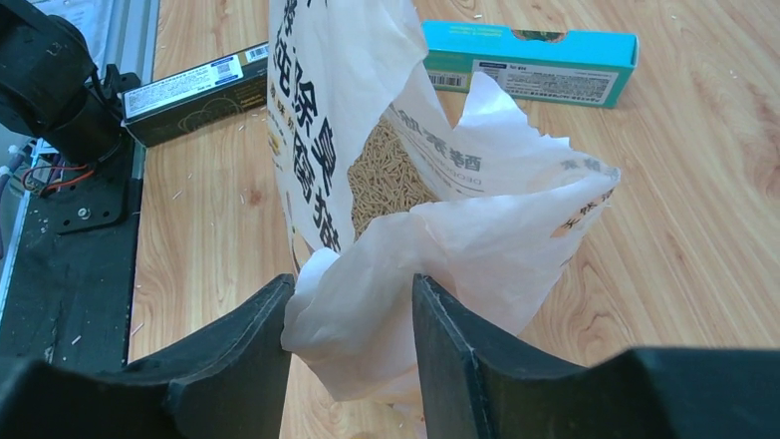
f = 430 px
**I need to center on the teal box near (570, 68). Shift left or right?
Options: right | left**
right

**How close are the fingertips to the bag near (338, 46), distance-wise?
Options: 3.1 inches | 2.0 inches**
3.1 inches

